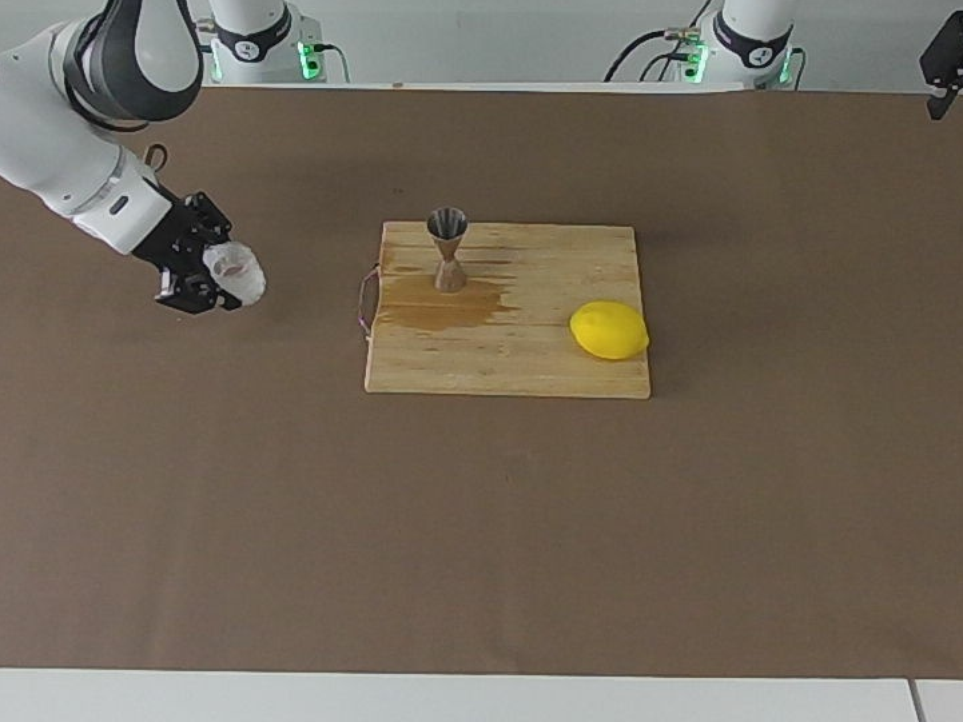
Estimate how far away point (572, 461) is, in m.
0.91
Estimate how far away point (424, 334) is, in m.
0.98
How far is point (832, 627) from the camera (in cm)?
80.7
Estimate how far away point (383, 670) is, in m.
0.78
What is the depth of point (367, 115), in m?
1.22
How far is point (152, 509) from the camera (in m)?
0.87
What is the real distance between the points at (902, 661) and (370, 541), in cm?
53.3
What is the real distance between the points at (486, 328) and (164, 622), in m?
0.45
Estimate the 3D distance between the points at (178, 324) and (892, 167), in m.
0.99
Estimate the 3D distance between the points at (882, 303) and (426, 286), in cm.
57.1
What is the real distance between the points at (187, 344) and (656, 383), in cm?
56.1
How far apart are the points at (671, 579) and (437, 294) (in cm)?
41.5
